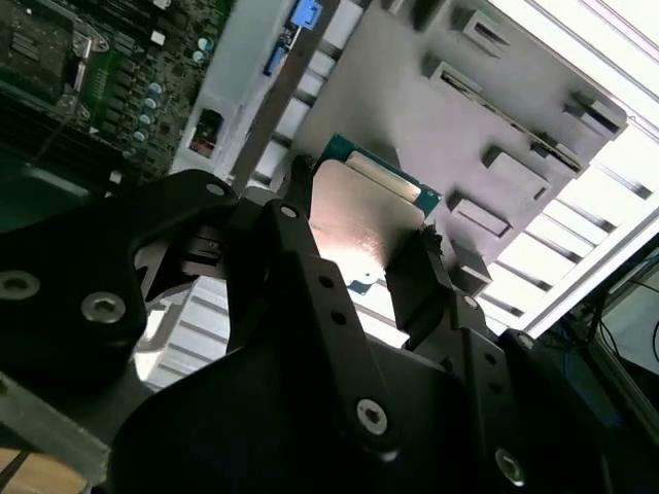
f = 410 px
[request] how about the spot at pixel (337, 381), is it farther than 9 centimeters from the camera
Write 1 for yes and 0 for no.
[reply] 0
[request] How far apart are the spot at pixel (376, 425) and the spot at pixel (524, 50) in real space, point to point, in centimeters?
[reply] 31.8 centimeters
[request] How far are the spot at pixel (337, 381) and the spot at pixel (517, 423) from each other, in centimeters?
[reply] 3.9 centimeters
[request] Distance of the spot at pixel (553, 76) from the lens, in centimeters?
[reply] 30.2 centimeters
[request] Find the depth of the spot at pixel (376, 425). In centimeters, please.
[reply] 6.1 centimeters
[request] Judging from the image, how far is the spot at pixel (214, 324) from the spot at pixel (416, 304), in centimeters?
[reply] 35.8 centimeters
